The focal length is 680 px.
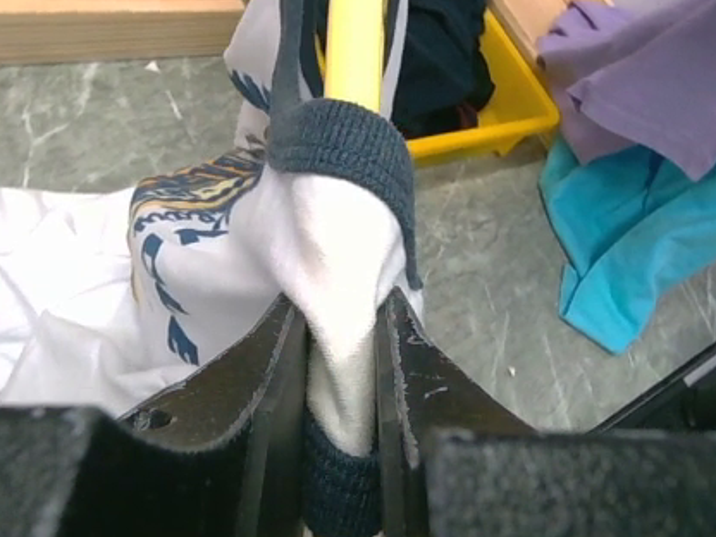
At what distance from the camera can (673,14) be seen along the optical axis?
0.531 m

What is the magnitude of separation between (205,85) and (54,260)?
0.231m

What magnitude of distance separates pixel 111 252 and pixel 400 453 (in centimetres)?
38.2

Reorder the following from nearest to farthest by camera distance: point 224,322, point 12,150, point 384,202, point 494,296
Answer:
point 384,202 < point 224,322 < point 12,150 < point 494,296

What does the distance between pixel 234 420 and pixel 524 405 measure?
1.648 feet

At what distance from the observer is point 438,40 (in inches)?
23.15

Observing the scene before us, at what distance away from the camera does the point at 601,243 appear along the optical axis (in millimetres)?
652

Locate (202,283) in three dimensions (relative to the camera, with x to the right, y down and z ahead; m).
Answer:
(-0.041, 0.004, 0.178)

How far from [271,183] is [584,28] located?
803 mm

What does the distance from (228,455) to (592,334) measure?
598 mm

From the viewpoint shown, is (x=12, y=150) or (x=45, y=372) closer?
(x=45, y=372)

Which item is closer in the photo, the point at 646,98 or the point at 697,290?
the point at 646,98

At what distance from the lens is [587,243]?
0.653 metres

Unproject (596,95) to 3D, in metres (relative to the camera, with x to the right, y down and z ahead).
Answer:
(0.187, -0.136, 0.513)

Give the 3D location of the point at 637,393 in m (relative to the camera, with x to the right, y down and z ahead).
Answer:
(0.254, 0.113, 0.611)

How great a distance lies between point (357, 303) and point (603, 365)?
540 mm

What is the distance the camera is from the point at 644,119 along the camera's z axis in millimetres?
506

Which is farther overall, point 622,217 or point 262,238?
point 622,217

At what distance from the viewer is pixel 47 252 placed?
387mm

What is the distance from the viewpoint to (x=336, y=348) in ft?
0.394

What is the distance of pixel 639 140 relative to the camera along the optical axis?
51.7 centimetres

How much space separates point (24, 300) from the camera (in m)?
0.368

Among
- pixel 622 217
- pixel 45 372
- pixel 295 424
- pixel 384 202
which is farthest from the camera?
pixel 622 217
